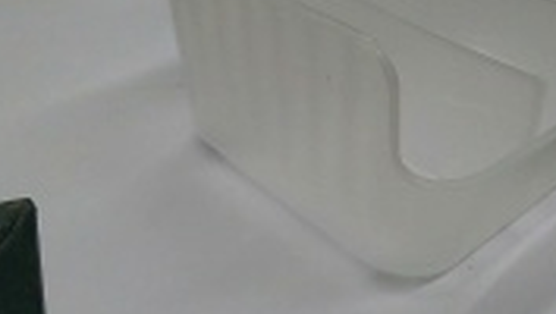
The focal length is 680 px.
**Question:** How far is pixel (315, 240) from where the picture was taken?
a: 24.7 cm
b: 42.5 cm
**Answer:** a

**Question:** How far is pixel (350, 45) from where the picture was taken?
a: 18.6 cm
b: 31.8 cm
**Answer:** a

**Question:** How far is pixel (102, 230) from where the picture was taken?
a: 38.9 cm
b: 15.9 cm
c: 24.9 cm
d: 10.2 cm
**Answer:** c

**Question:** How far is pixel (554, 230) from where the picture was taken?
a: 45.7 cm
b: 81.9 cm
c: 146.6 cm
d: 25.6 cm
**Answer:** d

